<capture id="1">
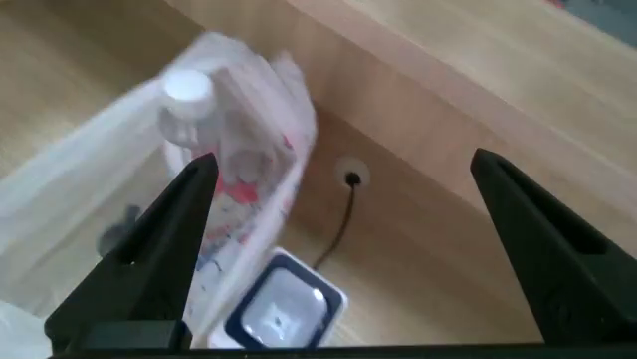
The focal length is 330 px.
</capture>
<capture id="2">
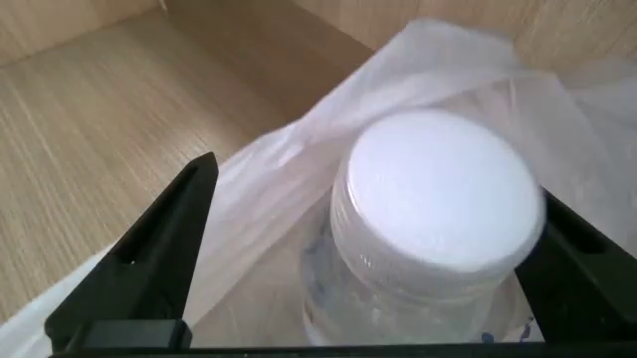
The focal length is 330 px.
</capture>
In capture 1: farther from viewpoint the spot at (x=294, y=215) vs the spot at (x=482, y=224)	The spot at (x=482, y=224).
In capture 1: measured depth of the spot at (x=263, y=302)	14 inches.
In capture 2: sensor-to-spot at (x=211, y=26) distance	14 inches.
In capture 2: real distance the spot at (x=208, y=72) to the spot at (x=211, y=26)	3 inches.
